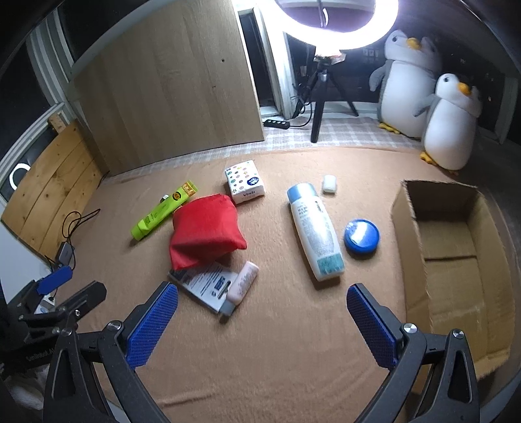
[request] Tell me the distance from the camera to the tan blanket at (277, 341). Tell me briefly.
[reply] Somewhere near 205 millimetres.
[request] I want the one farther from the camera, the green tube at (162, 210) or the white bottle at (316, 231). Tell me briefly.
[reply] The green tube, I'd say.
[request] What is the distance between the camera and the red pouch at (204, 229)? Answer in a sentence.
[reply] Its depth is about 262 millimetres.
[request] Estimate depth: the small white case at (329, 184). Tell me briefly.
[reply] Approximately 308 millimetres.
[request] The flat printed packet at (204, 285) or the tripod at (325, 81), which one's closer? Tell me briefly.
[reply] The flat printed packet, by the look of it.
[request] Pick the nearer of the tissue pack at (244, 182) and the blue round tin at (361, 239). Answer in a sentence.
[reply] The blue round tin is closer.
